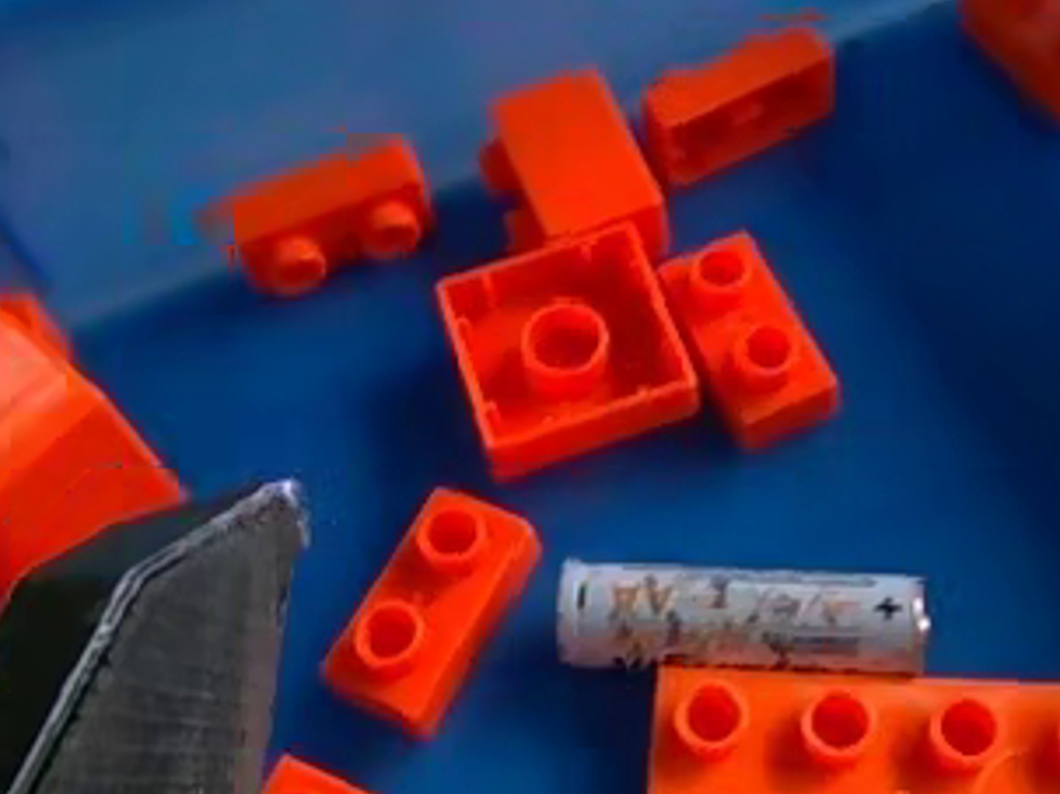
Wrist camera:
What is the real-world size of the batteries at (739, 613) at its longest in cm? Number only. 4.7
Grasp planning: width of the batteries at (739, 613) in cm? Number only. 1.2
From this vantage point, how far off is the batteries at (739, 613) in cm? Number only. 17.6
